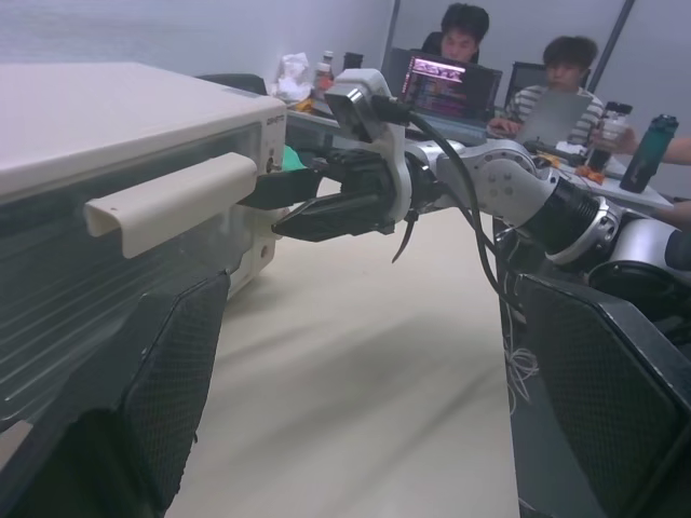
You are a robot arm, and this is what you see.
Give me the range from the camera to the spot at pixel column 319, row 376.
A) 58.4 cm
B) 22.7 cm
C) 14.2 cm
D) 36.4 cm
D
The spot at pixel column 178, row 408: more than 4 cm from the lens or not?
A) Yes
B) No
A
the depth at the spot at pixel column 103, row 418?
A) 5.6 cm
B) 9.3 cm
A
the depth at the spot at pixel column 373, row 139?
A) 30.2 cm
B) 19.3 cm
A
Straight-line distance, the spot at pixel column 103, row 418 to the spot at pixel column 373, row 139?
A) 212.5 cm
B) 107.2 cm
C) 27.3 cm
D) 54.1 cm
C
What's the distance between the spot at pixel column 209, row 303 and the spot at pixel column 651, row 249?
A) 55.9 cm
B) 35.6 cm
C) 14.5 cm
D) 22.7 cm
B
